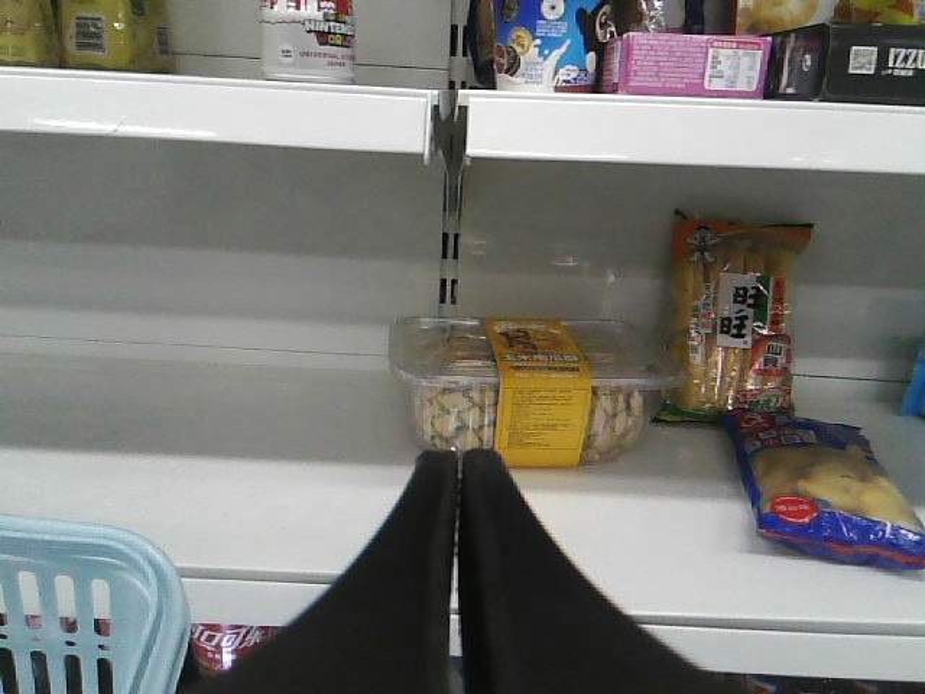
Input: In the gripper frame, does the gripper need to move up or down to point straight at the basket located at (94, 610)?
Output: Go down.
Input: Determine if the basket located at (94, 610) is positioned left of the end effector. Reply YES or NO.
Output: YES
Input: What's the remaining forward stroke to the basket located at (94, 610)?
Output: The basket located at (94, 610): 159 millimetres.
